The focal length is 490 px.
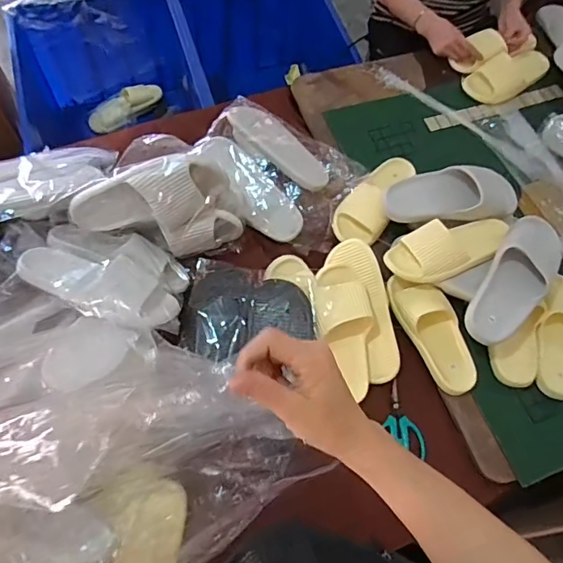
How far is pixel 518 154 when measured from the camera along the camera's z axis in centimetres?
117.2

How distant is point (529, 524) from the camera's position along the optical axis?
1116mm

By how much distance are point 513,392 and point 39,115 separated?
1.713 meters

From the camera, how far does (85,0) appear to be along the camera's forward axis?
60.90 inches

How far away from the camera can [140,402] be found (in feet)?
2.668

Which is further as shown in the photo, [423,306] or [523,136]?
[523,136]

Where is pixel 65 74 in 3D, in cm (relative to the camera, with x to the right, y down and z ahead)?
(-75.1, -71.7, 170.8)

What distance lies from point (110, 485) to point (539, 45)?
1539 mm

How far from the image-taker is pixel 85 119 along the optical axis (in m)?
1.842

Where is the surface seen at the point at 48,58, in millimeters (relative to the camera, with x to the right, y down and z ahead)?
(-779, -744, 1645)

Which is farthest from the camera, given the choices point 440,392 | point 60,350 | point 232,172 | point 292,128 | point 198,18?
point 198,18

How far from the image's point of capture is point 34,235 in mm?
914

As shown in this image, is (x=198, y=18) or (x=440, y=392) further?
(x=198, y=18)

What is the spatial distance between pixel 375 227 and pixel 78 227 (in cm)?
58.1

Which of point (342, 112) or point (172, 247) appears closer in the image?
point (172, 247)

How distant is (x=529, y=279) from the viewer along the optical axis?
0.896m

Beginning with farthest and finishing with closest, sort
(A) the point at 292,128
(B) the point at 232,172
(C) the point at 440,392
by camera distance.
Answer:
(A) the point at 292,128
(B) the point at 232,172
(C) the point at 440,392

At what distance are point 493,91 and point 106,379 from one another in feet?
3.771

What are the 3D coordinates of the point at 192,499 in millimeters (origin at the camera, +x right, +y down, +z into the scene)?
(-144, 352, 796)

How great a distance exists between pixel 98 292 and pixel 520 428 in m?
0.810

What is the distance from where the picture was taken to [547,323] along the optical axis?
3.169 feet

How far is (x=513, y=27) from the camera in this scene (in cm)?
130.4

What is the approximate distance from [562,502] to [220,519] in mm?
780
